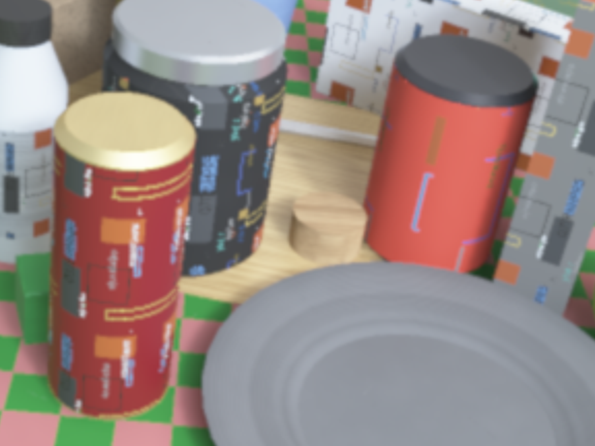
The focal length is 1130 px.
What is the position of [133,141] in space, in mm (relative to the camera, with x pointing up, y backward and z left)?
(30, -412, 60)

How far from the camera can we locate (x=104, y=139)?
410mm

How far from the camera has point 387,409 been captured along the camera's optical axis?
503 mm

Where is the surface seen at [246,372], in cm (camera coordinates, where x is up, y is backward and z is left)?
(-6.6, -49.8, 2.2)

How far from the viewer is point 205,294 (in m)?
0.56

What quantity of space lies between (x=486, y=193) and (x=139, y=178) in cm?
22.3

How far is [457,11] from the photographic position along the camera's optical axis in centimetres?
68.0

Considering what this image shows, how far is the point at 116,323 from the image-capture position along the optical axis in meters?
0.45

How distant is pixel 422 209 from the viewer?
0.57 m

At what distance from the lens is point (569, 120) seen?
51.8 cm

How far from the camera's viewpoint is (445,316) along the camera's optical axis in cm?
55.7
